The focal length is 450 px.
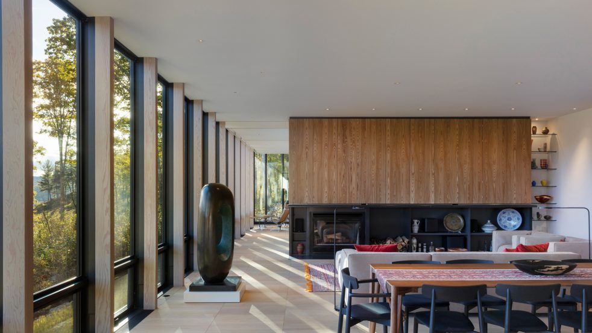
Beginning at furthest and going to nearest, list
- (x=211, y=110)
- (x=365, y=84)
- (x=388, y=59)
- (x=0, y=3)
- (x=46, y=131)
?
1. (x=211, y=110)
2. (x=365, y=84)
3. (x=388, y=59)
4. (x=46, y=131)
5. (x=0, y=3)

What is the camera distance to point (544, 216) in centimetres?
1038

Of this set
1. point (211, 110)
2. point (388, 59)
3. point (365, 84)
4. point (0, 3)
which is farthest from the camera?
point (211, 110)

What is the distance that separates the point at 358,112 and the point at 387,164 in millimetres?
1382

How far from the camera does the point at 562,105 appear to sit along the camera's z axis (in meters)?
8.68

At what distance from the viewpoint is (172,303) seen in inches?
243

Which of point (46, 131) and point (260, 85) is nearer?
point (46, 131)

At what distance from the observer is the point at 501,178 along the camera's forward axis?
9.98 metres

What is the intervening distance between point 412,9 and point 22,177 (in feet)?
11.2

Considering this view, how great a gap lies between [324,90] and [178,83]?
7.65 feet

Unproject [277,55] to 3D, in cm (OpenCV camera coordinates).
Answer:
(-22, -134, 548)

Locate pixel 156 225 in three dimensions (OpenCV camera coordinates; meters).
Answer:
(-1.82, 0.77, 5.89)

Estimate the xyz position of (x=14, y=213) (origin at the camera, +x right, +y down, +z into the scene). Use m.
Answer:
(-1.93, 0.32, 3.10)

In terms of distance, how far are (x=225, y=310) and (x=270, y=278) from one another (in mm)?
2084

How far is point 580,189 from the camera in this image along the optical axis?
9.27m

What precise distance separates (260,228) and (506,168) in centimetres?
1017

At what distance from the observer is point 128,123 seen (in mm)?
5691

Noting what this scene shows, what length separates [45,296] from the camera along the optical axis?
3.78 meters

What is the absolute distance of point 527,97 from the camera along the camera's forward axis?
7.93 metres

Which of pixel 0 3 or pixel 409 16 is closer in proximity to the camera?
pixel 0 3

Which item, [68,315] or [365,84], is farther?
[365,84]

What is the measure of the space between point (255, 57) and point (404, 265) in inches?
118

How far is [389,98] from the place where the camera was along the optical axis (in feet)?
26.3
